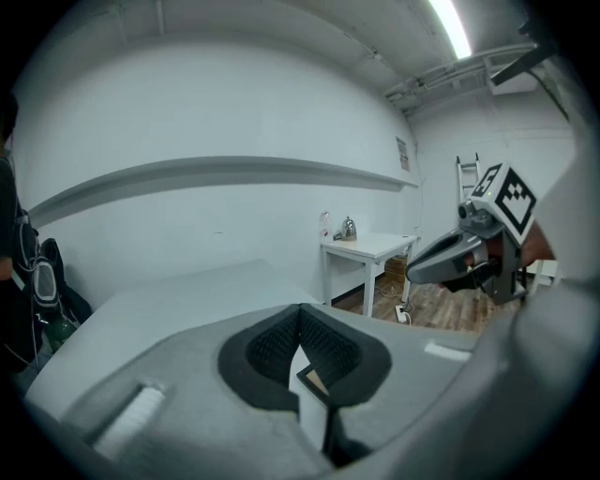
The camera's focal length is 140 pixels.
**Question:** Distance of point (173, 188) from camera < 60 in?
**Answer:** yes

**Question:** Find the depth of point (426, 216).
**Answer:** about 2232 mm

